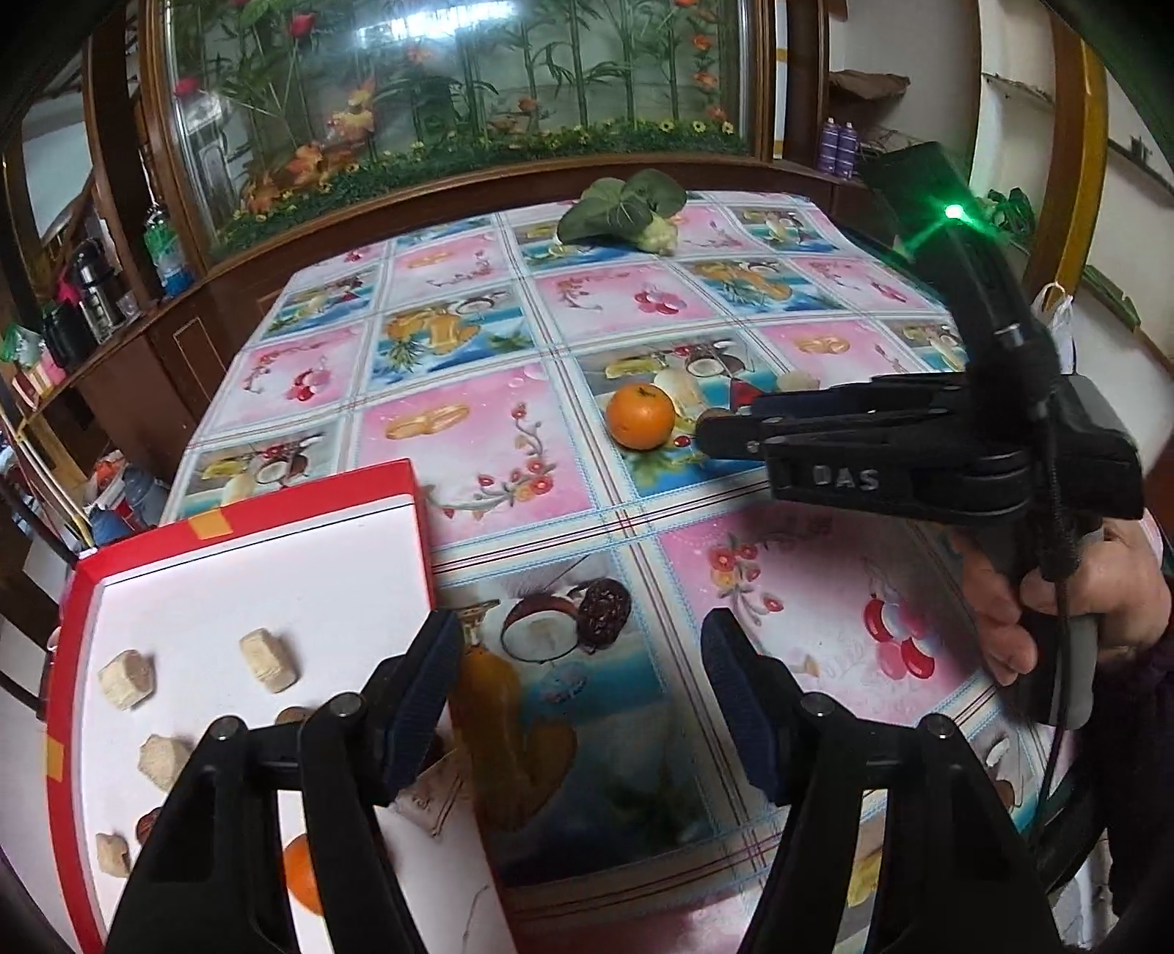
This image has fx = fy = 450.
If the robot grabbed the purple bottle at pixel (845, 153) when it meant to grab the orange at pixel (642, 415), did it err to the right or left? right
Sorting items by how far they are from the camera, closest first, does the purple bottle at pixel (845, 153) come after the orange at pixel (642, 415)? yes
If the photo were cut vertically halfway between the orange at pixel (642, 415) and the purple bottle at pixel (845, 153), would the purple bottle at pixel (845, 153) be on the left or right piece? right
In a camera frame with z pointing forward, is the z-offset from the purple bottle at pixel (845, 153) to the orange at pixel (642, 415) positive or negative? negative
